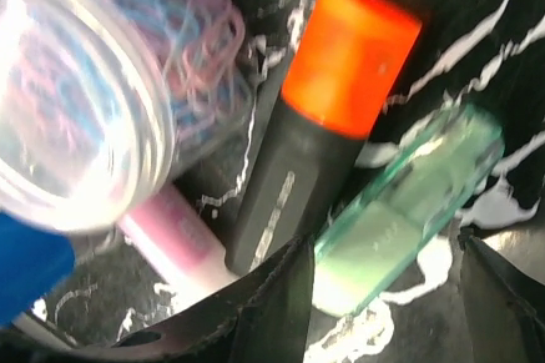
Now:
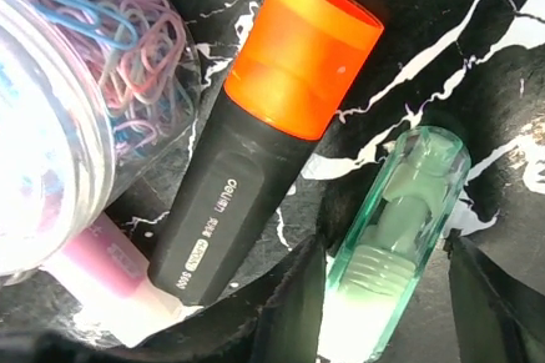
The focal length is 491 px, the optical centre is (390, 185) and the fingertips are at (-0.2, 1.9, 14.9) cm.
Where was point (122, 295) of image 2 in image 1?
[186, 268]
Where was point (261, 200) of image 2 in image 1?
[317, 191]
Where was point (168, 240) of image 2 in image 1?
[241, 228]
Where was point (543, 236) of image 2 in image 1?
out of view
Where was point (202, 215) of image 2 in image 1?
[267, 206]
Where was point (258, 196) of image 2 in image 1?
[314, 188]
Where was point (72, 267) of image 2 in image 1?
[144, 238]
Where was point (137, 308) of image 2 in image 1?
[201, 280]
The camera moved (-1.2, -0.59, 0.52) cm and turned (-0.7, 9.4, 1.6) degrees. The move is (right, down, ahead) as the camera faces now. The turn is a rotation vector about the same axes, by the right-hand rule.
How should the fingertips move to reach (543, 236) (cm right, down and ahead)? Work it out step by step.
Match in image 1: out of view, so can't triangulate
Estimated depth ≈ 14.8 cm
Right of the camera = (x − centre x) × depth ÷ focal length = (543 − 390) × 14.8 ÷ 491 = 4.6 cm
Down from the camera = (y − centre y) × depth ÷ focal length = (236 − 185) × 14.8 ÷ 491 = 1.5 cm
Offset = (right, down, depth) − fingertips = (4.6, 1.5, 14.8) − (-0.2, 1.9, 14.9) = (4.8, -0.4, -0.1) cm
If I closed now, would that point be between the fingertips? maybe
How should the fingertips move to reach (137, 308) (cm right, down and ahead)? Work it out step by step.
Match in image 1: (201, 280)
Lens distortion: small
With the camera's turn undone = (201, 280) rotated by (0.7, -9.4, -1.6) degrees = (105, 288)
Disparity in x = 105 − 137 = -32 px
Pixels from centre = 105 − 390 = -285 px
Depth = (focal length × move right − pixels from centre × move ahead) ÷ disparity = (491 × (-1.2) − (-285) × 0.52) ÷ (-32) = (-589.2 − (-148.2)) ÷ (-32) = -441 ÷ (-32) = 13.8 cm
Right of the camera = (x − centre x) × depth ÷ focal length = (137 − 390) × 13.8 ÷ 491 = -7.1 cm
Down from the camera = (y − centre y) × depth ÷ focal length = (308 − 185) × 13.8 ÷ 491 = 3.5 cm
Offset = (right, down, depth) − fingertips = (-7.1, 3.5, 13.8) − (-0.2, 1.9, 14.9) = (-6.9, 1.6, -1.1) cm
If I closed now, would that point be between the fingertips? no
